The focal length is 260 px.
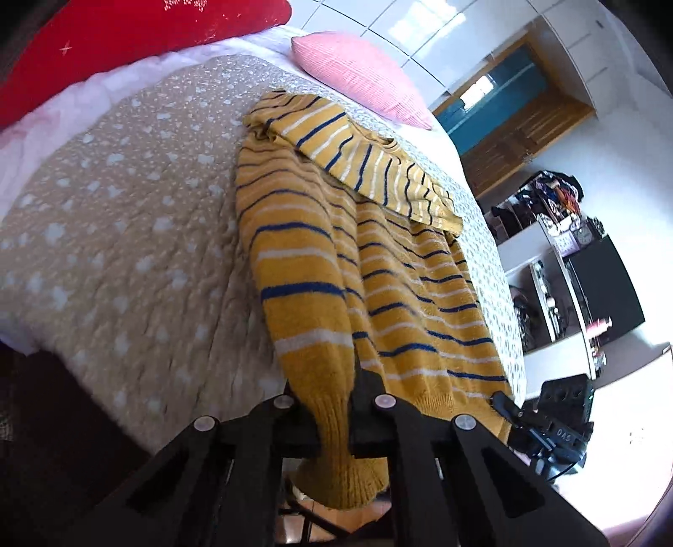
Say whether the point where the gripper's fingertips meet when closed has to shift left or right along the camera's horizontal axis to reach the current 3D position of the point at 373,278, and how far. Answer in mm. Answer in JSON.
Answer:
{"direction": "right", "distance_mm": 35}

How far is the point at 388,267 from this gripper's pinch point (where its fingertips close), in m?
0.118

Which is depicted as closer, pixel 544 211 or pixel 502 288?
pixel 502 288

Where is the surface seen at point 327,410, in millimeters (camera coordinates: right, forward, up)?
(-2, 87, -47)

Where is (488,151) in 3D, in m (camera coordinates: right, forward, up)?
(1.907, 2.461, 1.610)

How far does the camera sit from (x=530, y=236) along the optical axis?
59.12 inches

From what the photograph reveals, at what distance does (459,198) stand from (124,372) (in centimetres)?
76.3

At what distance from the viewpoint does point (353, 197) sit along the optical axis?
0.917 ft

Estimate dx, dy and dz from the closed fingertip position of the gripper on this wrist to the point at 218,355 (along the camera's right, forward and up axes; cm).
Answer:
(-7.5, 2.3, -1.3)

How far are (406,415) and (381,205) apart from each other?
0.256m

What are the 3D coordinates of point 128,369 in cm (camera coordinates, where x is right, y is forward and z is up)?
(-12.5, 11.5, -5.3)

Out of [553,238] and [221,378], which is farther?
[553,238]

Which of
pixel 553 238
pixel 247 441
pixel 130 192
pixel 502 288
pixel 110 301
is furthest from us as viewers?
pixel 553 238

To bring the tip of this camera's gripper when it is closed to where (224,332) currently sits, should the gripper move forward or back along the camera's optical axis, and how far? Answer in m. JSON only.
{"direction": "forward", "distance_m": 0.031}

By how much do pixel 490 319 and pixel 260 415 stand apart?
1.472 ft

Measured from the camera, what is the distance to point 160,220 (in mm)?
165

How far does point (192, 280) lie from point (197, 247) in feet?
0.094

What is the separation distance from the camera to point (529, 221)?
177.5cm

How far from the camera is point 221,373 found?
150 millimetres

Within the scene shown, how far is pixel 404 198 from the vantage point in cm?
31.9

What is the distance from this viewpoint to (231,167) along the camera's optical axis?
23.2cm

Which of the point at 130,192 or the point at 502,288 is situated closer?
the point at 130,192

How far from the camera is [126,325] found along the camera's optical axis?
0.409ft

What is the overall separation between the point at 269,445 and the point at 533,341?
1.990m

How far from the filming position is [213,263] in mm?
178

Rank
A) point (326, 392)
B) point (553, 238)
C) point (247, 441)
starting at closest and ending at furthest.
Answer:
point (247, 441) < point (326, 392) < point (553, 238)

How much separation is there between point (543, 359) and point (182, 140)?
1871mm
